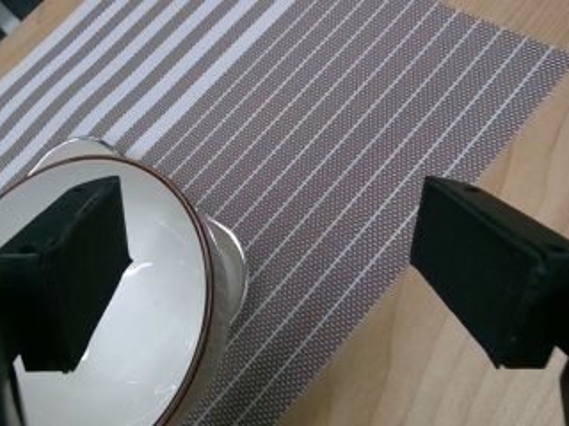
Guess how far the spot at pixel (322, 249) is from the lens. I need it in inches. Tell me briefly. The camera sees the spot at pixel (322, 249) at a depth of 8 in.
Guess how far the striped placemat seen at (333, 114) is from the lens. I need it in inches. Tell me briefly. The camera sees the striped placemat seen at (333, 114) at a depth of 9 in.
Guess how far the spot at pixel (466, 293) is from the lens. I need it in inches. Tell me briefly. The camera sees the spot at pixel (466, 293) at a depth of 3 in.
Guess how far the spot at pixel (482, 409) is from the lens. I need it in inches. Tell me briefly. The camera sees the spot at pixel (482, 409) at a depth of 6 in.
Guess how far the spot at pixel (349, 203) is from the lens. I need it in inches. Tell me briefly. The camera sees the spot at pixel (349, 203) at a depth of 8 in.
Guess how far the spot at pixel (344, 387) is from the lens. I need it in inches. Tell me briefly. The camera sees the spot at pixel (344, 387) at a depth of 7 in.
